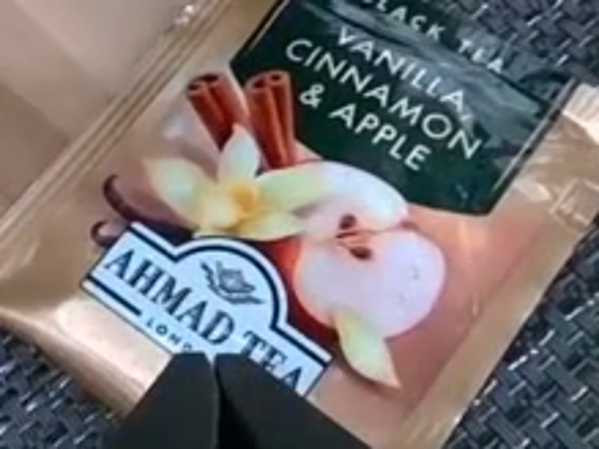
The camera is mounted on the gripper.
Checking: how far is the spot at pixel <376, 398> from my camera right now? ~4.3 inches
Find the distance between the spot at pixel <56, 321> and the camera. ~4.3 inches
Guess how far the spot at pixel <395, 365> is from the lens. ~4.4 inches
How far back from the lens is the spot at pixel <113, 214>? ~4.6 inches
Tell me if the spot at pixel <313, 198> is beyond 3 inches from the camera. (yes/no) yes
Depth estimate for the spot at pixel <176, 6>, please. ~5.2 inches
